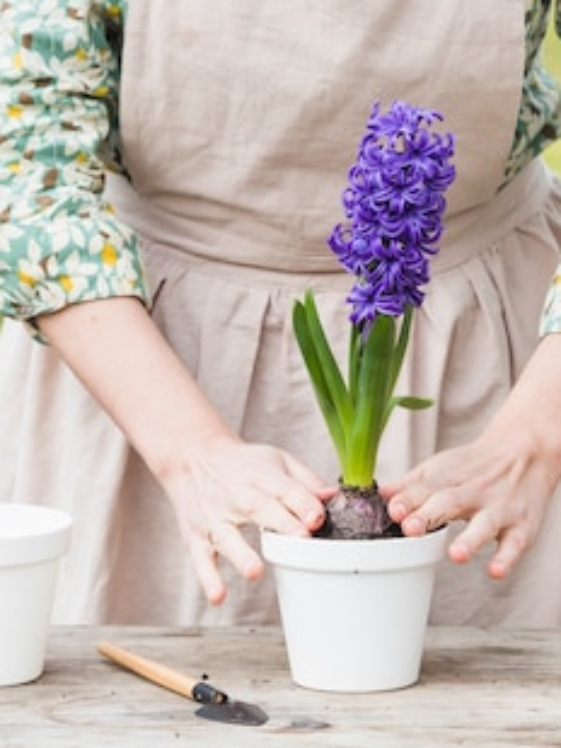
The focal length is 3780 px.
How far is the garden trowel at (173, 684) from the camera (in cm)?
239.5
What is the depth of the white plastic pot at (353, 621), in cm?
241.8
